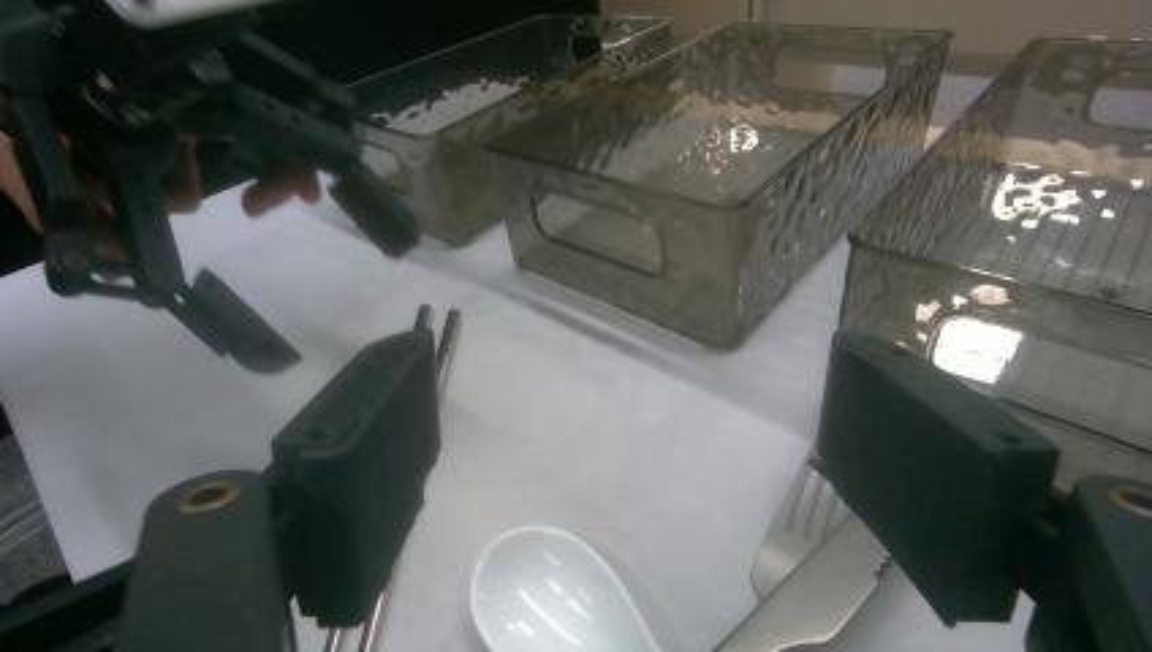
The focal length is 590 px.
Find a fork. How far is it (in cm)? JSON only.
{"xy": [797, 522], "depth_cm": 20.6}
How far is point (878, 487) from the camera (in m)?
0.08
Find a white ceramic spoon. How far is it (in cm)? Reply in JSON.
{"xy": [552, 601], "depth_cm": 19.4}
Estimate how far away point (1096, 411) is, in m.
0.18
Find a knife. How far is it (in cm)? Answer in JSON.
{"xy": [805, 604], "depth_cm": 16.9}
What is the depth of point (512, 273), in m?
0.35
